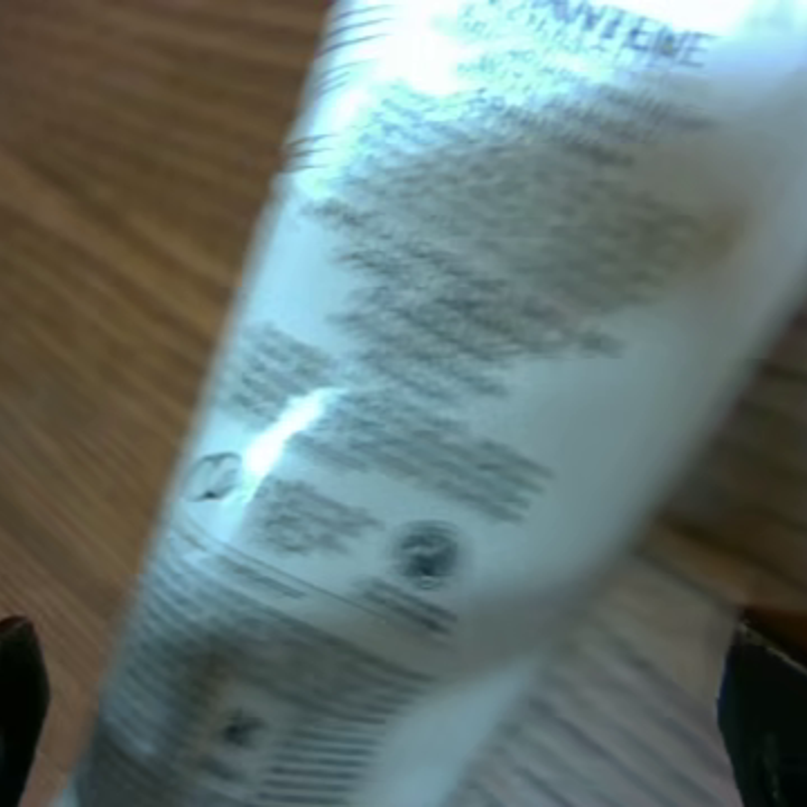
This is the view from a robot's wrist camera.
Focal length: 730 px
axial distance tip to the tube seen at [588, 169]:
1.3 centimeters
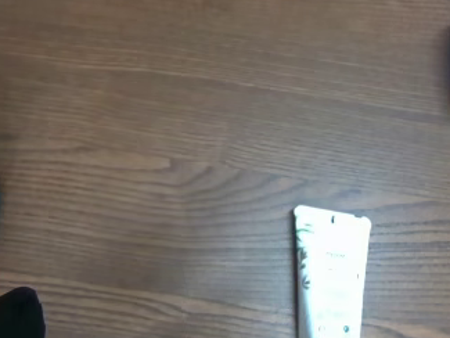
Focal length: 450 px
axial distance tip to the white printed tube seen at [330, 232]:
27.6 centimeters
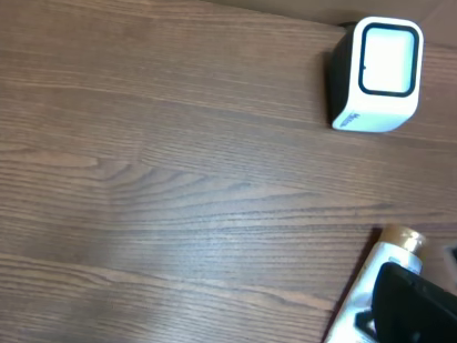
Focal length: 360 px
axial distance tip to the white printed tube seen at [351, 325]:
19.7 centimeters
